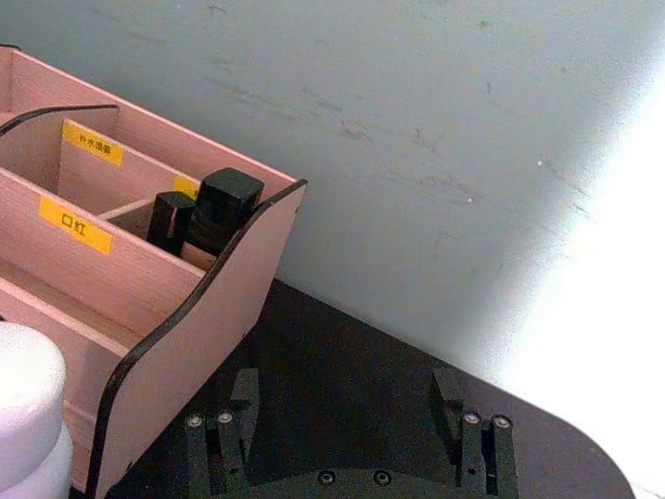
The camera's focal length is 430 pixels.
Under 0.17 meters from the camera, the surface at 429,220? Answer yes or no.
no
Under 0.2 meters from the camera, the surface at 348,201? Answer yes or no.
no
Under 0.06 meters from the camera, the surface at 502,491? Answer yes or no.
no
